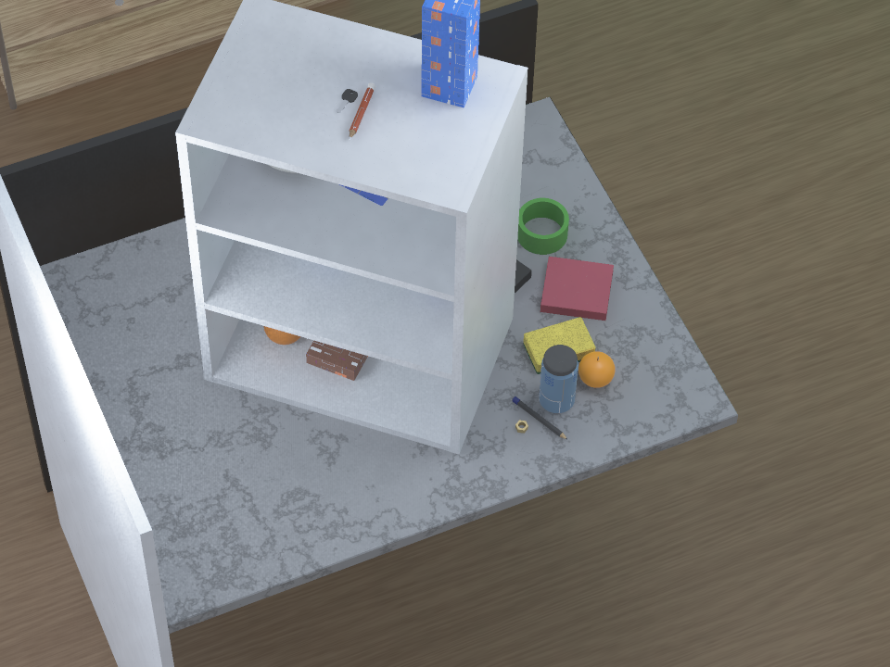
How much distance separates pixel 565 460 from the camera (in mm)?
4431

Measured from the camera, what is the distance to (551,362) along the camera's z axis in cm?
438.7

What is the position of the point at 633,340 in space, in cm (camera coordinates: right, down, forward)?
(33.4, 1.2, 457.5)

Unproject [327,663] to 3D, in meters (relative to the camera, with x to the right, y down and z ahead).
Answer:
(-0.236, 0.666, 5.204)

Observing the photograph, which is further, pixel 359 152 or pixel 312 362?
pixel 312 362

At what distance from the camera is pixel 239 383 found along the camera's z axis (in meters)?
4.492

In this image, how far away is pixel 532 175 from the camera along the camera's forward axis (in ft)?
15.686

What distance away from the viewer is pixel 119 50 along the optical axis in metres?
6.093

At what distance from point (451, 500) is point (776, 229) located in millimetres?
1711

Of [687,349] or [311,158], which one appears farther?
[687,349]

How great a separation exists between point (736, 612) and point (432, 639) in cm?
62.5

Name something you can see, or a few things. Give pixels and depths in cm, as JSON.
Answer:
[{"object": "box", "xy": [450, 49], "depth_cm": 388.2}, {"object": "sponge", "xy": [558, 335], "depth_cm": 453.9}]

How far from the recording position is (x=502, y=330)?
4.525 m

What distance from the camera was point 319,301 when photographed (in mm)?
4321

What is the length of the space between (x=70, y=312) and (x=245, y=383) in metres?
0.356

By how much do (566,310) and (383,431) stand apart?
0.407 meters

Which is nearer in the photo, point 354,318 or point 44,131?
point 354,318

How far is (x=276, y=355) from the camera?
14.853 feet
